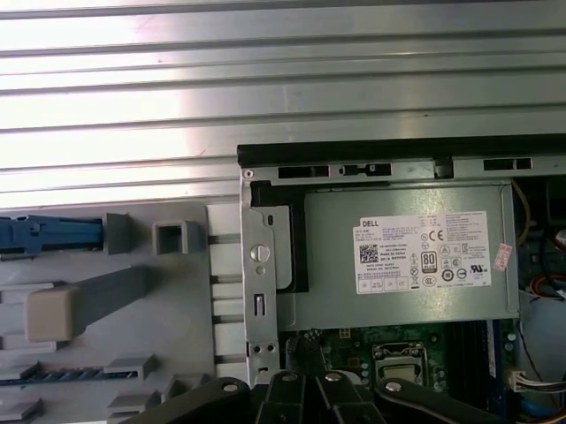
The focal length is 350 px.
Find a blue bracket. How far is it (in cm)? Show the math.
Position in the image: (32, 234)
Endpoints: (51, 216), (51, 250)
Size in the image = 250 - 216 = 34 px
Physical size ≈ 2.3 cm
Distance = focal length · physical size / size in the image = 350 · 2.3 / 34 = 23.7 cm
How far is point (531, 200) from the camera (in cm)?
28.9
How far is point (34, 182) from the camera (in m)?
0.347
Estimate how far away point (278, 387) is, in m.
0.104
